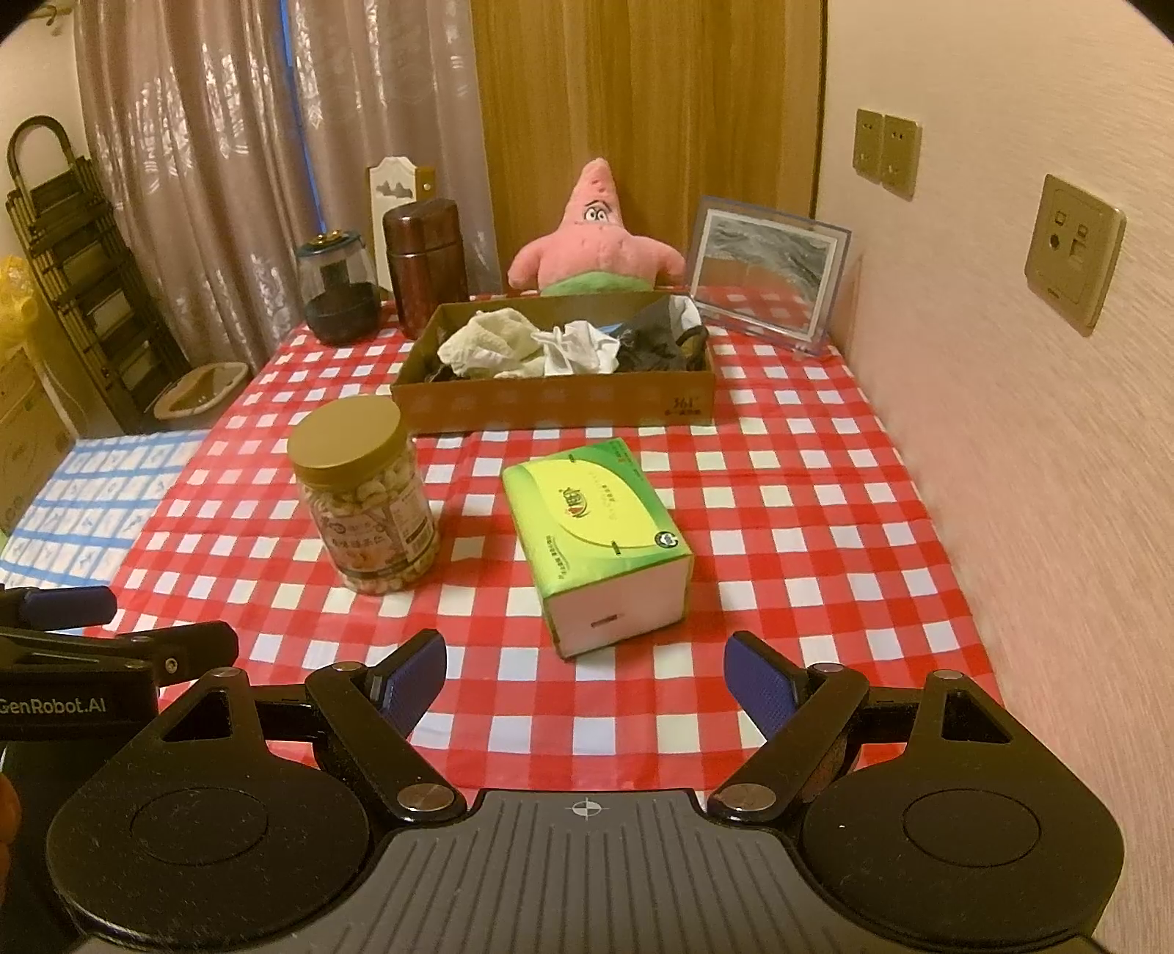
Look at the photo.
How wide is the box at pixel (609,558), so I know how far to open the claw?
That'd be about 9.6 centimetres.
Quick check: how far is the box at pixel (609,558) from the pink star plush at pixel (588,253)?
Approximately 48.6 centimetres.
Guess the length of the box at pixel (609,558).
Estimated 14.2 centimetres.
